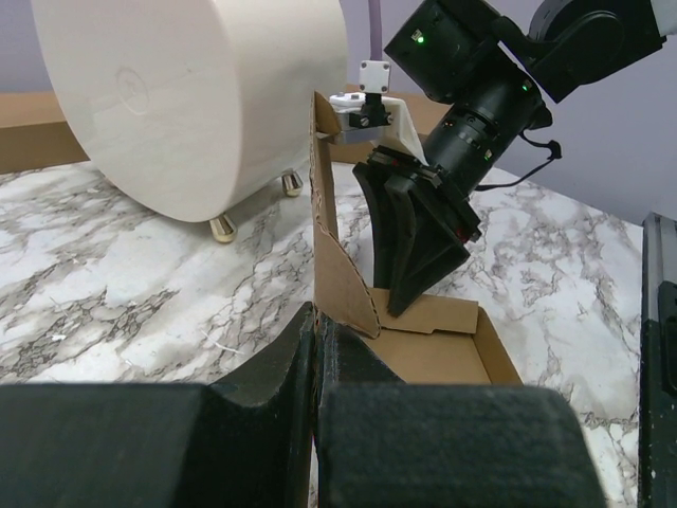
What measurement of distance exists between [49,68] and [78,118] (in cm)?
4.6

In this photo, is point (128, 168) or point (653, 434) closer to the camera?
point (653, 434)

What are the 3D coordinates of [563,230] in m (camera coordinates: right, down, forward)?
(0.310, -0.041, 0.579)

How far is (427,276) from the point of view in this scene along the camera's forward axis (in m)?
0.344

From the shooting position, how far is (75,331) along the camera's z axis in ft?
1.005

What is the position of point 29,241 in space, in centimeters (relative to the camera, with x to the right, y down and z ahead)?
(-28.1, -1.6, 36.8)

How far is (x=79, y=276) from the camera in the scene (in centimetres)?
34.8

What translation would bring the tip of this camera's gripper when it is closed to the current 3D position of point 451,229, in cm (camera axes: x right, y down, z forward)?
(9.0, -4.2, 16.7)

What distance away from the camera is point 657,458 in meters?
0.316

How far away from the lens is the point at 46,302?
322mm

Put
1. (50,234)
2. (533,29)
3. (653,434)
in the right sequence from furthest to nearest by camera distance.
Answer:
(50,234), (653,434), (533,29)

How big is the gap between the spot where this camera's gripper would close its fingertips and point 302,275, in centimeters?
25.6

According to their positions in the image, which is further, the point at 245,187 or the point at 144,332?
the point at 245,187

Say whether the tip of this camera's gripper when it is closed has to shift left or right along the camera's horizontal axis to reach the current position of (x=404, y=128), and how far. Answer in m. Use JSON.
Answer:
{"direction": "right", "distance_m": 0.049}

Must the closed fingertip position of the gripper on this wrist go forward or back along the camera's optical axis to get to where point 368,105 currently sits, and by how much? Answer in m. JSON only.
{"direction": "forward", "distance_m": 0.112}

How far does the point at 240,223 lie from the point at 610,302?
42.3cm

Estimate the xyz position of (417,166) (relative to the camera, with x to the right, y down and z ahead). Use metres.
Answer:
(0.053, -0.065, 0.292)

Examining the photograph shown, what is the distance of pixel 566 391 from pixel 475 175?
0.661 ft

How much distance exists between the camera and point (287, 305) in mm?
368

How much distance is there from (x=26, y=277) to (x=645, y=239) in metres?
0.761

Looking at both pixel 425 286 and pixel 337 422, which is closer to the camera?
pixel 337 422

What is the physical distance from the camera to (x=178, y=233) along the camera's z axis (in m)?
0.416

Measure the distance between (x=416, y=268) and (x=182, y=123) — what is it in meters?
0.221

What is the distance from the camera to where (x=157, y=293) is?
0.350 m

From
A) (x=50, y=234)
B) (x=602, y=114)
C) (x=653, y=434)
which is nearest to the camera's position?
(x=653, y=434)

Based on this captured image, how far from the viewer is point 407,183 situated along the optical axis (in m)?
0.286

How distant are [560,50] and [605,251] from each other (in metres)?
0.377
